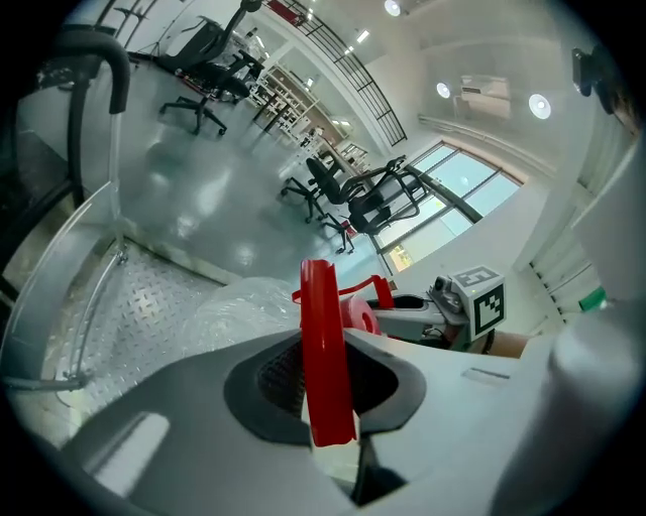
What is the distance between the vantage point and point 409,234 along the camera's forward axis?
150.15 inches

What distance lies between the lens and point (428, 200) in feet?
12.497

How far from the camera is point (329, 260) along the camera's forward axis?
1487 millimetres

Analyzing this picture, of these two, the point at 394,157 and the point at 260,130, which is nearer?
the point at 260,130

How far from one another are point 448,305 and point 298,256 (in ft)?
3.306

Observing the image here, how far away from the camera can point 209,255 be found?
0.577 m

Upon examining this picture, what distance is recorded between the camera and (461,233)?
2568 millimetres

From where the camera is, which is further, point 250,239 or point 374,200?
point 374,200

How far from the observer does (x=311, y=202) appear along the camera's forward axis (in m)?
1.611

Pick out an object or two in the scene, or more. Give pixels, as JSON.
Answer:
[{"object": "water jug", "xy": [237, 314]}]

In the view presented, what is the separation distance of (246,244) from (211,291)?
1.001ft

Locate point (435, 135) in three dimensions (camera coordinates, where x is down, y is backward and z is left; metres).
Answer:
(-4.510, -4.019, -4.248)

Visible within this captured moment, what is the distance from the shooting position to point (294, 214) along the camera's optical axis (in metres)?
1.434

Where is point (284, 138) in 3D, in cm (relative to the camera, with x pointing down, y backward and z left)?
(-309.8, -338.7, 98.6)

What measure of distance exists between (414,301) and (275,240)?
925mm

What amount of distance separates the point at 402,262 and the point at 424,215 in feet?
5.033

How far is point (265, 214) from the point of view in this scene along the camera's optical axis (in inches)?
42.01

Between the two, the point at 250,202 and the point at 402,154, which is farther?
the point at 402,154
